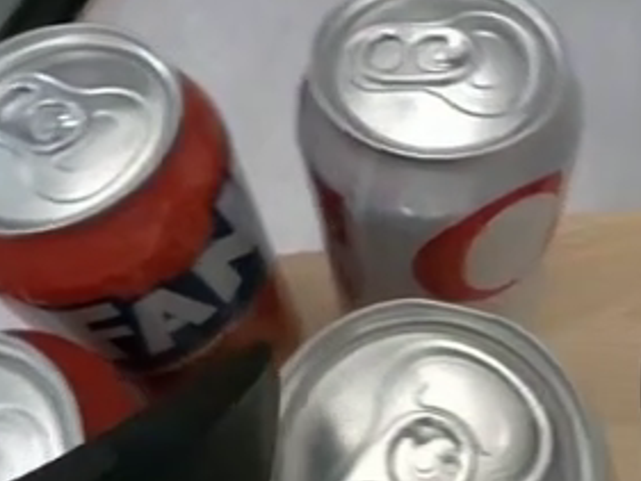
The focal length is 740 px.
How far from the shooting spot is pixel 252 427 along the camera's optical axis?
91mm

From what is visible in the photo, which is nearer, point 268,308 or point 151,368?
point 151,368

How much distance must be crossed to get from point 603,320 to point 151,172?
6.46 inches

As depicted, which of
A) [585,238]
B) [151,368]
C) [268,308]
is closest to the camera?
[151,368]

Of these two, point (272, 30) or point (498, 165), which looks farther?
point (272, 30)

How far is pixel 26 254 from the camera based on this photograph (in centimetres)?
15.1

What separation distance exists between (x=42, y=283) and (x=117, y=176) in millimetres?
27

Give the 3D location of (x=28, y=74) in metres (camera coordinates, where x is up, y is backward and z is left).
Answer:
(0.036, -0.165, 0.062)

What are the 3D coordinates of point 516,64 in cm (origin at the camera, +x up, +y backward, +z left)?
(3.7, -15.2, -4.1)

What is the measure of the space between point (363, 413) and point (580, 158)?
0.245m

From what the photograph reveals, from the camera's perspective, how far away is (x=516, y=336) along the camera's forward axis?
0.120 meters

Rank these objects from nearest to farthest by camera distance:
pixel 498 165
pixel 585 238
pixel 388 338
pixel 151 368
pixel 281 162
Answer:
pixel 388 338 → pixel 498 165 → pixel 151 368 → pixel 585 238 → pixel 281 162

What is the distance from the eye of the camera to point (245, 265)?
0.186 metres

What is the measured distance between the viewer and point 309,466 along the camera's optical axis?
11.6 centimetres

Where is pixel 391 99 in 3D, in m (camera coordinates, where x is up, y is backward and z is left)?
(0.029, -0.151, -0.015)

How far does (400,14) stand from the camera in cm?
16.0

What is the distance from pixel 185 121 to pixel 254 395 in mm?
81

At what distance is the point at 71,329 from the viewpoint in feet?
0.544

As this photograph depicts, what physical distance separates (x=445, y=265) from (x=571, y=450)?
0.190 feet

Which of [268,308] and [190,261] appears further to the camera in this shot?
[268,308]

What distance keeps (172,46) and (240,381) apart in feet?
1.089

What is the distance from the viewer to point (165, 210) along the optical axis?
0.154 m

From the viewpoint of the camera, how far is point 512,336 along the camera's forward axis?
12.0 cm
